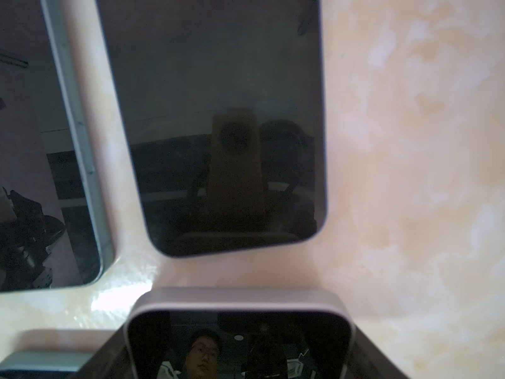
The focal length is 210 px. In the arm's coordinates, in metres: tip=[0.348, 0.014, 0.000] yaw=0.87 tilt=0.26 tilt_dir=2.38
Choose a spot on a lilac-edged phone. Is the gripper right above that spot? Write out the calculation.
Lilac-edged phone: pixel (239, 341)
Where the gripper would land: (233, 311)
Offset right in the picture ~ 0.002 m
Offset up in the picture ~ 0.003 m
Picture right, in the arm's axes = (cos(yaw), sin(yaw)) = (cos(0.87), sin(0.87)) = (0.645, 0.764)
Picture up, in the arm's axes = (-sin(yaw), cos(yaw)) = (-0.764, 0.645)
Move = offset right * picture right + offset up * picture up = 0.002 * (0.645, 0.764) + 0.003 * (-0.764, 0.645) = (-0.001, 0.003) m
Goal = tip + move = (0.348, 0.014) + (-0.001, 0.003) = (0.347, 0.017) m
Length of the move = sqrt((-0.001)**2 + 0.003**2) = 0.003 m
Lined up (within 0.02 m)? 0.003 < 0.02, so yes
